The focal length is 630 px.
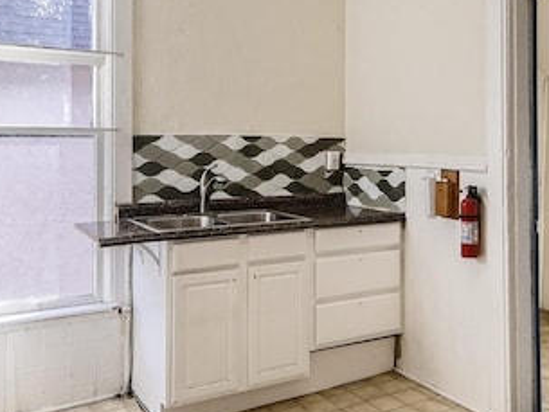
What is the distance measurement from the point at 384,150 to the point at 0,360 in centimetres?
222

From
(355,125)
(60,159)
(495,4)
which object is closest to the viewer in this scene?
(495,4)

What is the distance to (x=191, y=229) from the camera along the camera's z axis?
296cm

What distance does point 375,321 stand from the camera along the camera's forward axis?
3.49m

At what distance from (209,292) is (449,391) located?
132cm

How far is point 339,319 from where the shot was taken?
3363 millimetres

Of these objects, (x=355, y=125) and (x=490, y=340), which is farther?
(x=355, y=125)

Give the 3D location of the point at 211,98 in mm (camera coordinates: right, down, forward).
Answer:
(-349, -613, 3548)

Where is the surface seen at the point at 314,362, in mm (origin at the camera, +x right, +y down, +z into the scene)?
(215, 804, 3403)

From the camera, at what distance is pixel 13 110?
317cm

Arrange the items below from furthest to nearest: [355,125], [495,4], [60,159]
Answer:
[355,125]
[60,159]
[495,4]

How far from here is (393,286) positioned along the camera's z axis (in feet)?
11.6

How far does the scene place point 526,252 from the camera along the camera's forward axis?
9.43ft

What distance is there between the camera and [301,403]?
130 inches

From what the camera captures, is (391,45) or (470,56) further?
(391,45)

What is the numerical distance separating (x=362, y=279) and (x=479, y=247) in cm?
70

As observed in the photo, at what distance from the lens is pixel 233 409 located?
3192 mm

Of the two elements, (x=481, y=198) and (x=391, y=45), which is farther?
(x=391, y=45)

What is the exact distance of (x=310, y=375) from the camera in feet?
11.1

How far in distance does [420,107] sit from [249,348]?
1509 millimetres

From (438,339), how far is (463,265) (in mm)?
453

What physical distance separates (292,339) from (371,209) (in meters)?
0.92

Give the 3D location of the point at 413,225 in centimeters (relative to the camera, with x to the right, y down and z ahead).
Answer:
(76, 10, 345)
